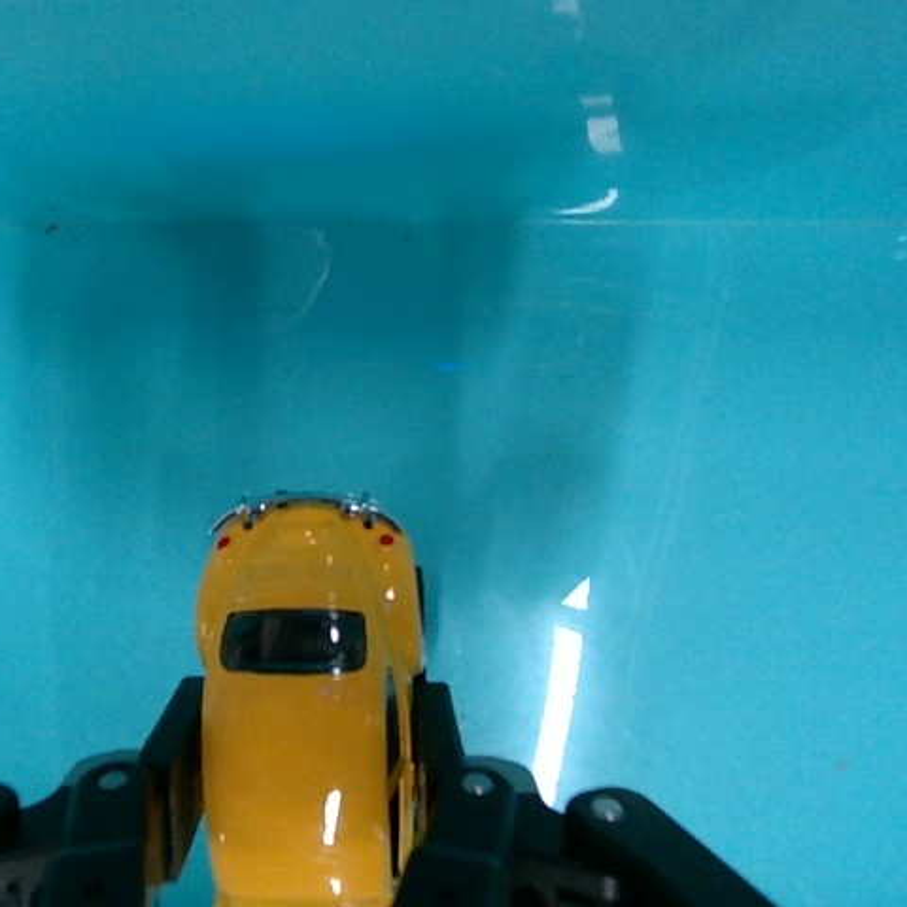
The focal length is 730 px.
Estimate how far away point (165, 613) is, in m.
0.187
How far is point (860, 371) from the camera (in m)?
0.152
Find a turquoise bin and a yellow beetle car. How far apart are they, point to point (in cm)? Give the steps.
Turquoise bin: pixel (592, 282), depth ≈ 15.5 cm
Yellow beetle car: pixel (310, 594), depth ≈ 13.6 cm
Difference in the image plane ≈ 8.6 cm
Depth difference = 15.5 - 13.6 = 1.9 cm
Straight-line distance = sqrt(difference in the image plane^2 + depth difference^2) = sqrt(8.6^2 + 1.9^2) = 8.8 cm
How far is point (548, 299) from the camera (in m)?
0.158
